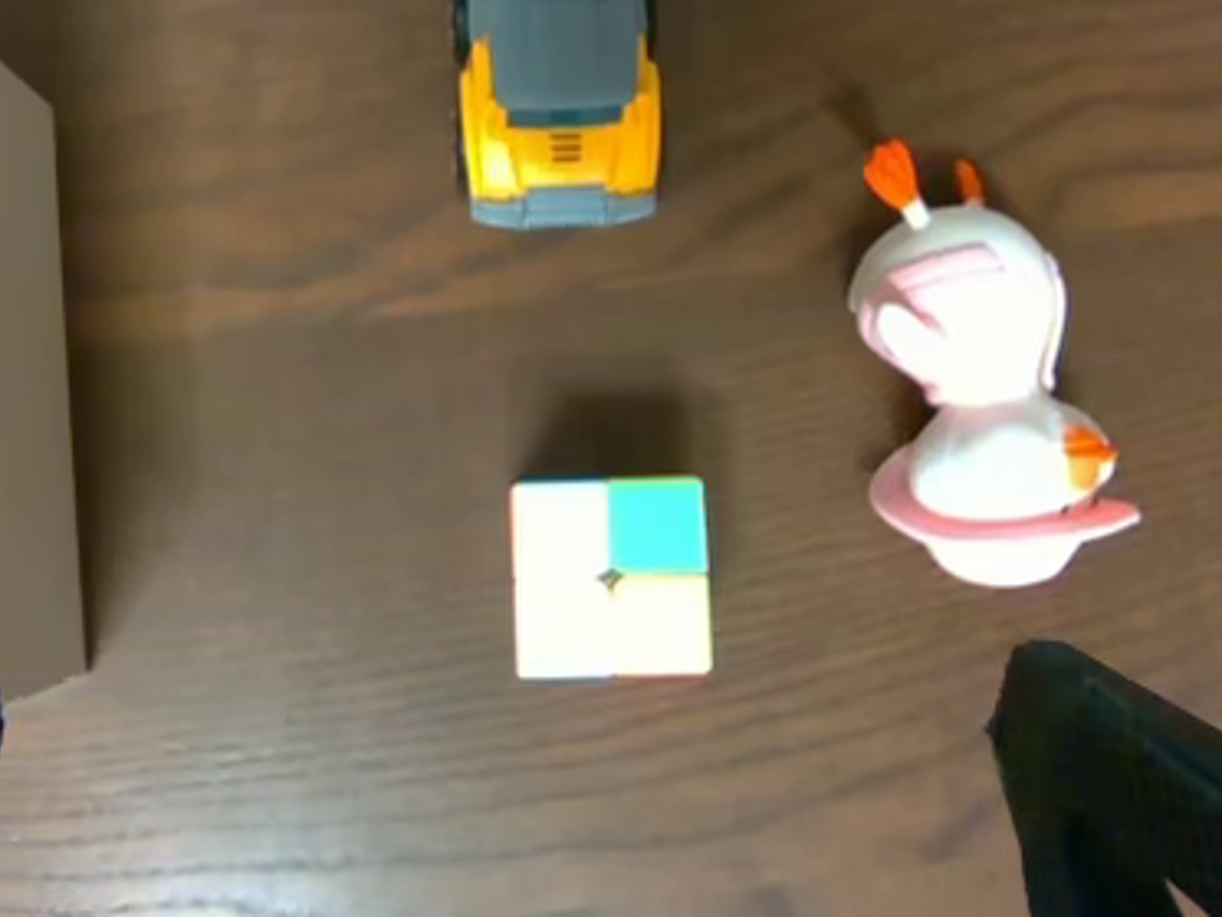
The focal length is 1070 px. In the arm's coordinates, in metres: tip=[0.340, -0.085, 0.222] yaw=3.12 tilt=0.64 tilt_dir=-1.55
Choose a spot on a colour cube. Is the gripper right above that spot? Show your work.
Colour cube: at (602, 576)
Spot straight below the gripper: (509, 605)
Offset right in the image ≈ 0.024 m
Offset up in the image ≈ 0.007 m
Image right, in the arm's axes = (cos(yaw), sin(yaw)) = (cos(3.12), sin(3.12)) = (-1.000, 0.022)
Image up, in the arm's axes = (-sin(yaw), cos(yaw)) = (-0.022, -1.000)
Move = offset right × image right + offset up × image up = 0.024 × (-1.000, 0.022) + 0.007 × (-0.022, -1.000) = (-0.024, -0.006) m
New position = tip + move = (0.340, -0.085) + (-0.024, -0.006) = (0.316, -0.091) m
Distance to move = √((-0.024)² + (-0.006)²) = 0.025 m
Lined up (within 0.02 m)? 0.025 ≥ 0.02, so no
